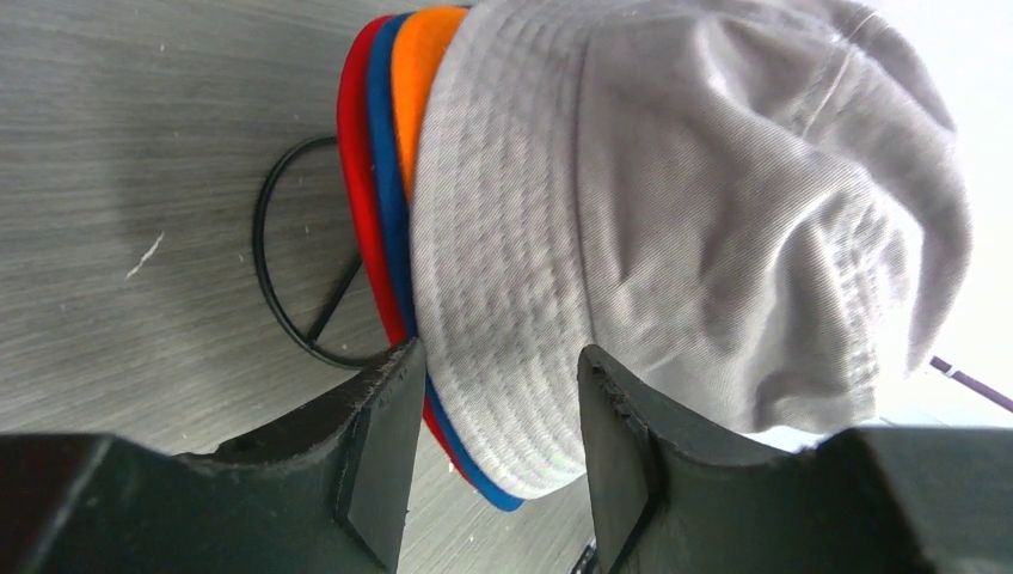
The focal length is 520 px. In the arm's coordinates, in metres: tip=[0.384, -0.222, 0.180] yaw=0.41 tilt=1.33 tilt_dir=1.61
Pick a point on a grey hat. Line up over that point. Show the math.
Grey hat: at (691, 203)
Spot straight below the gripper: (457, 355)
Error right in the image ~ 0.017 m
Error up in the image ~ 0.039 m
Image right, in the arm's axes = (cos(yaw), sin(yaw)) = (cos(0.41), sin(0.41)) = (0.917, 0.399)
Image up, in the arm's axes = (-sin(yaw), cos(yaw)) = (-0.399, 0.917)
Move = error right * image right + error up * image up = 0.017 * (0.917, 0.399) + 0.039 * (-0.399, 0.917) = (0.000, 0.043) m
New position = tip + move = (0.384, -0.222) + (0.000, 0.043) = (0.384, -0.179) m
Length of the move = sqrt(0.000**2 + 0.043**2) = 0.043 m
Lined up already (within 0.02 m)? 0.043 >= 0.02, so no
